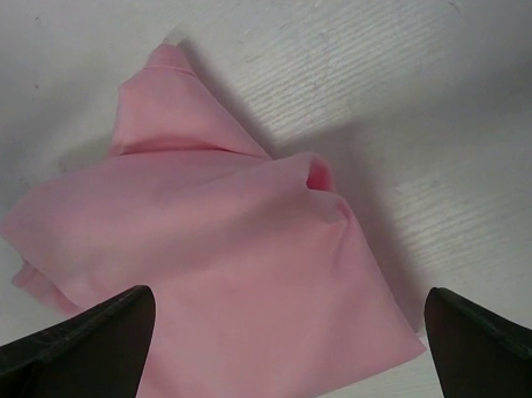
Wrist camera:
Prompt: What is the projected distance from the fingertips to the pink cloth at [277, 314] along the approach direction?
Response: About 0.039 metres.

Prompt: Could you work out how far sideways the hand needs to shift to line up with the pink cloth?
Response: Left: 0.003 metres.

